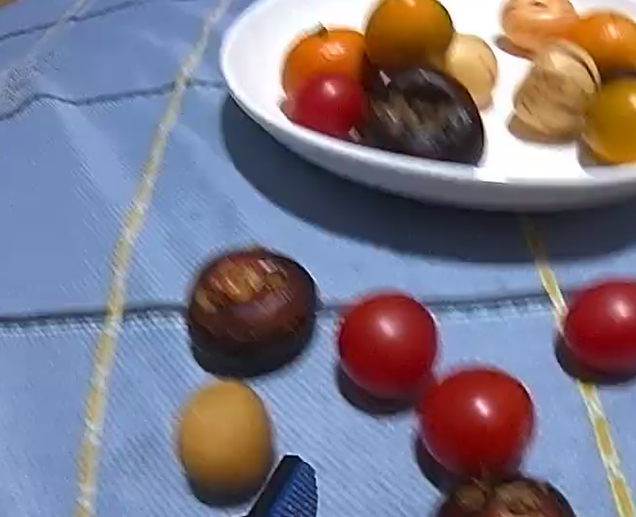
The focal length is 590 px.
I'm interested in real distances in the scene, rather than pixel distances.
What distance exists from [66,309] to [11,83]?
0.833 ft

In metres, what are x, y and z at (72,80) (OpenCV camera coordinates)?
(-0.170, -0.118, 0.362)

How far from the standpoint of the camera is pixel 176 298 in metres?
0.210

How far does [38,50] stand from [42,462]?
1.204 ft

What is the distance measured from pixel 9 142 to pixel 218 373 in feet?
0.751

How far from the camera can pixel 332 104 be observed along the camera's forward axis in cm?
22.6

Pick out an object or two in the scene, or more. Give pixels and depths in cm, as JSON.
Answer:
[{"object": "small tan fruit", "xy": [224, 439], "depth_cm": 14.6}]

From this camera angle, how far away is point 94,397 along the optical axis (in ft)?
0.613

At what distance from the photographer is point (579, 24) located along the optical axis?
263mm

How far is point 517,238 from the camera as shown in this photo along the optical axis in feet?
0.707

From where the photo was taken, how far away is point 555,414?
162 mm

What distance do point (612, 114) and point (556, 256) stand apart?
6.4 centimetres

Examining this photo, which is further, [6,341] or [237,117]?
[237,117]

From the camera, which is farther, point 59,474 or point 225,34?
point 225,34

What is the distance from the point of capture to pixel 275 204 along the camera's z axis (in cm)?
24.2

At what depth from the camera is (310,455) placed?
16.3 cm

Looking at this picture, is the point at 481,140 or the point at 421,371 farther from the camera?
the point at 481,140

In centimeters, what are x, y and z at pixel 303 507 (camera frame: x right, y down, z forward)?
(-0.5, 5.0, 11.4)
